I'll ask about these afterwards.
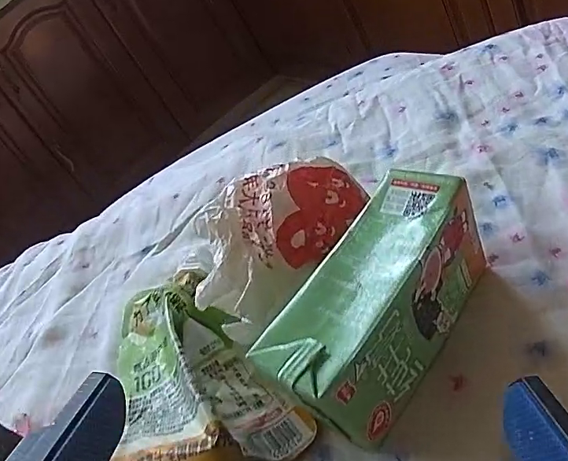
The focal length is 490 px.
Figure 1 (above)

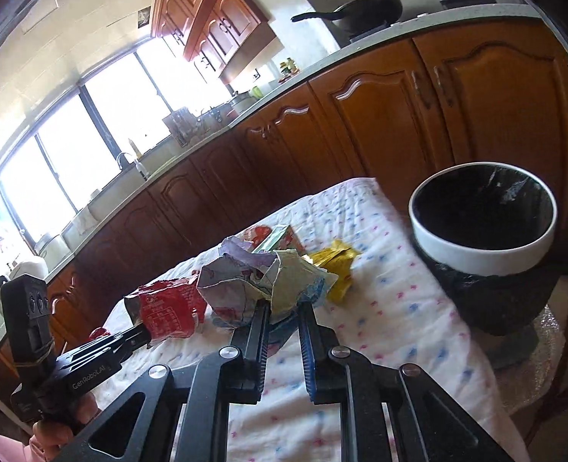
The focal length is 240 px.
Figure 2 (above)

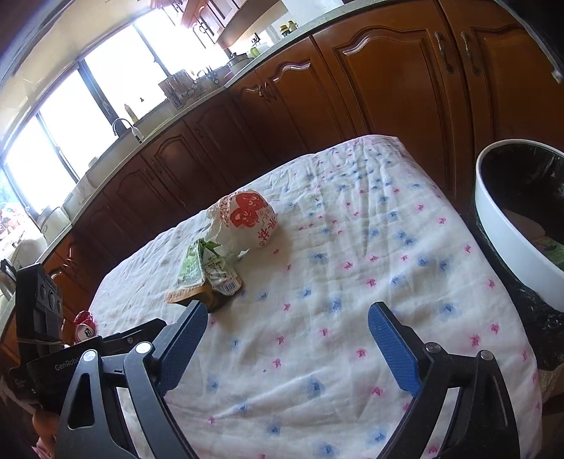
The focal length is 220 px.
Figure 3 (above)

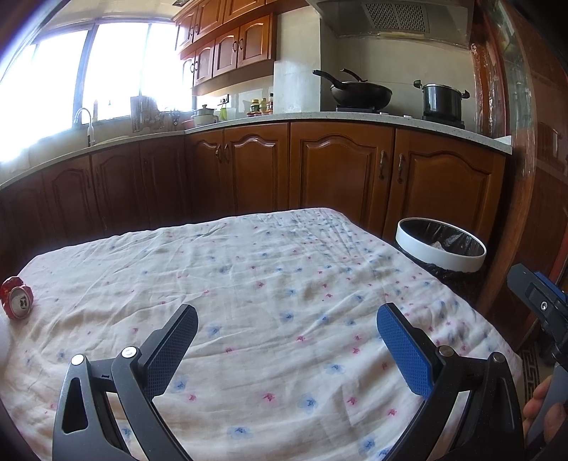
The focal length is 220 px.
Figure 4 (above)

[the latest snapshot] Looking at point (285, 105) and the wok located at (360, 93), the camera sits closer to the wok located at (360, 93).
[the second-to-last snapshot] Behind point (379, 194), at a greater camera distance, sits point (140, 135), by 1.038 metres.
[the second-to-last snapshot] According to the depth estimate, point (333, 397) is 0.101 metres from the camera.
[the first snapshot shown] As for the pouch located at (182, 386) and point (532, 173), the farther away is point (532, 173).
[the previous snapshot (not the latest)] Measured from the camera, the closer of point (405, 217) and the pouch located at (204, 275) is point (405, 217).
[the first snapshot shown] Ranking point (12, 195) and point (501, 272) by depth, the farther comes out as point (12, 195).
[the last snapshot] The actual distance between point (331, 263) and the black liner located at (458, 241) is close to 0.322 metres.
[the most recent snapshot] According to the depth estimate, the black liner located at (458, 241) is 0.381 metres from the camera.
